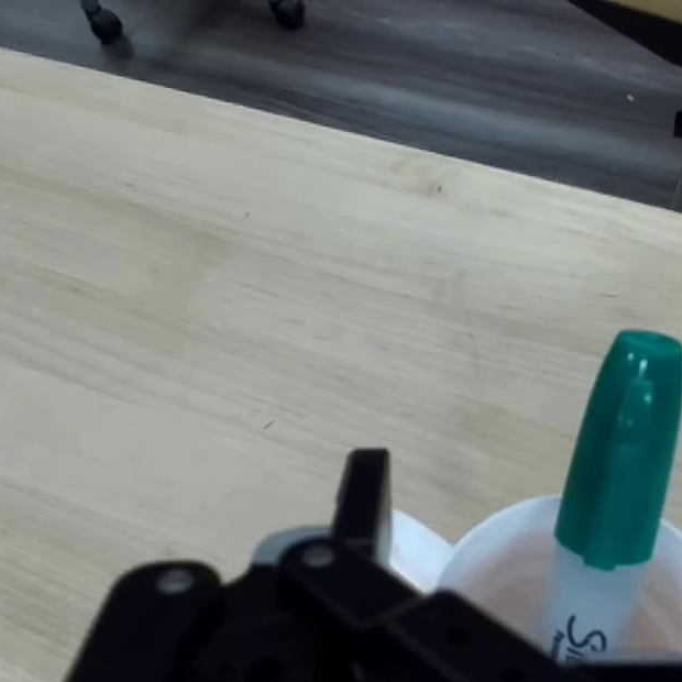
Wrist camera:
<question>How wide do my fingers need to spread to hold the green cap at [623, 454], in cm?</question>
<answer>Close to 2.0 cm.</answer>
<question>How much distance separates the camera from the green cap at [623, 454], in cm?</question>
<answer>16.2 cm or so.</answer>
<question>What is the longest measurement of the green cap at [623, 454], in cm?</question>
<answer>Roughly 5.1 cm.</answer>
